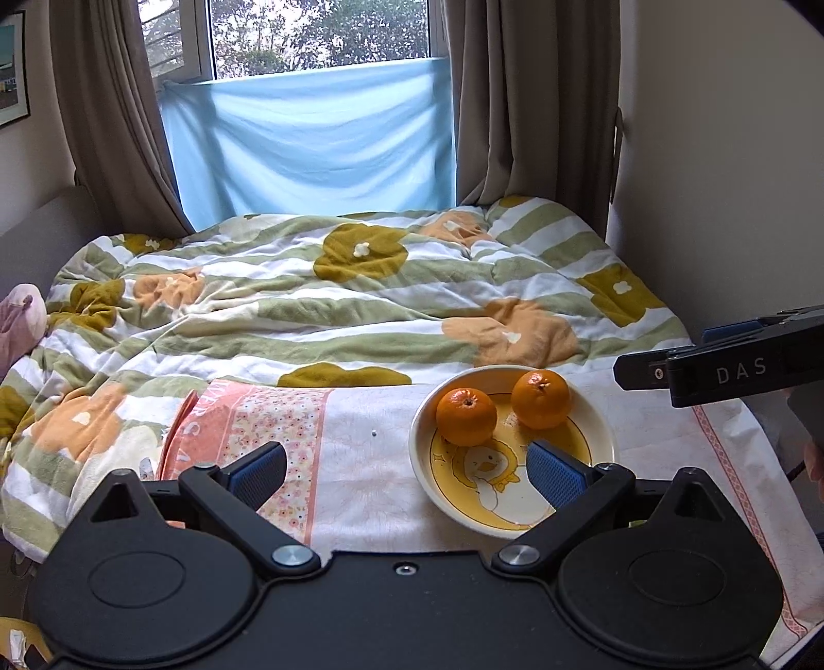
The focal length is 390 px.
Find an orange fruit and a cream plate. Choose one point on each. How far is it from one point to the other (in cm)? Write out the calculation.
Orange fruit: at (464, 413), depth ≈ 34.8 cm
Cream plate: at (479, 485), depth ≈ 33.7 cm
Gap across the image ≈ 6.8 cm
Depth gap = 34.8 - 33.7 = 1.1 cm
Straight-line distance = √(gap across the image² + depth gap²) = √(6.8² + 1.1²) = 6.9 cm
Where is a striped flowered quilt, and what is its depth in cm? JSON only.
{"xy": [376, 299], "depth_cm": 87.7}
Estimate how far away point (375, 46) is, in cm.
108.4
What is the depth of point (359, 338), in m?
0.780
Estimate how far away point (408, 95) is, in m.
1.203
